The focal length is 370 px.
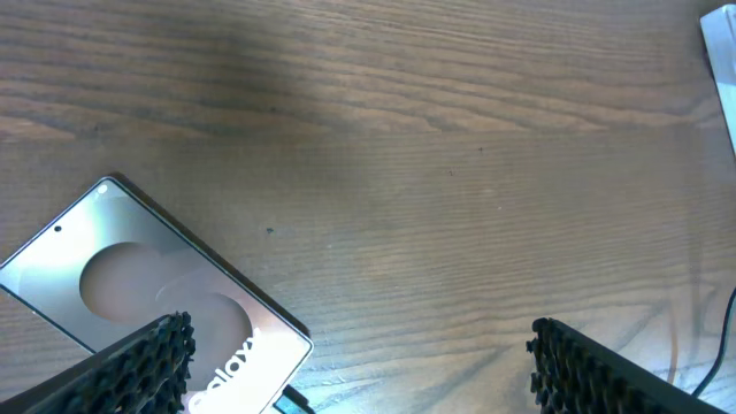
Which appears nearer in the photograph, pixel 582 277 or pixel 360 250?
pixel 360 250

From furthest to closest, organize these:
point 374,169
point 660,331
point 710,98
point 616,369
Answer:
1. point 710,98
2. point 660,331
3. point 374,169
4. point 616,369

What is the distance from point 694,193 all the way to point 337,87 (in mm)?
418

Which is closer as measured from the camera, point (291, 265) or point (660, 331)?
point (291, 265)

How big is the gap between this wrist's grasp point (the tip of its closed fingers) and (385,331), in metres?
0.183

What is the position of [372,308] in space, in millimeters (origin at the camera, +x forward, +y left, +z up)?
(268, -1, -72)

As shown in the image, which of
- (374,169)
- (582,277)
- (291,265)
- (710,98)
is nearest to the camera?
(291,265)

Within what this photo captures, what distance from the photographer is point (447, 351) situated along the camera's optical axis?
0.283 metres

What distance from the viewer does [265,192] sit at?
0.839 feet

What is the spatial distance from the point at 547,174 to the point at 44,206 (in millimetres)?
377

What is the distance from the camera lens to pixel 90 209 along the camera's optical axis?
8.25 inches

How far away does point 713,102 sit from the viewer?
18.06 inches

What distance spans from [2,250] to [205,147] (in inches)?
4.71

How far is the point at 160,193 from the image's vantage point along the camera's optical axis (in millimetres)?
233

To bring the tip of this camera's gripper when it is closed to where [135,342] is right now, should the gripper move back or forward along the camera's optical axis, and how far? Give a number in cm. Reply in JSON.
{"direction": "back", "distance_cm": 1.9}

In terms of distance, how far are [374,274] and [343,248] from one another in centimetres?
3.0

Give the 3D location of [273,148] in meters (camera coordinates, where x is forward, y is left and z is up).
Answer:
(0.262, 0.069, 0.041)

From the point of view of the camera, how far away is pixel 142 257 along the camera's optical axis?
216mm

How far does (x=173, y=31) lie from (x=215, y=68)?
1.41 inches

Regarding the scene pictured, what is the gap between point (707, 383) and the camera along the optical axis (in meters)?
0.375

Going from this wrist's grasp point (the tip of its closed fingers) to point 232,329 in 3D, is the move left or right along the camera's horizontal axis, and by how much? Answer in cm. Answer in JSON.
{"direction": "left", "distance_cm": 8.4}

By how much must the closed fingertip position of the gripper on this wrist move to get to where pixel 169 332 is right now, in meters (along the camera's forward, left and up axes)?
(-0.011, 0.045, 0.005)

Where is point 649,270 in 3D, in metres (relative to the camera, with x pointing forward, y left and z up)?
(0.372, -0.280, -0.063)

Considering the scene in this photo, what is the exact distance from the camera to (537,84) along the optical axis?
0.359 meters

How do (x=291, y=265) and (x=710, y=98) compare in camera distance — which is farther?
(x=710, y=98)

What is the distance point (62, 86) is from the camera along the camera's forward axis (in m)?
0.224

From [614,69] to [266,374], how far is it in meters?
0.451
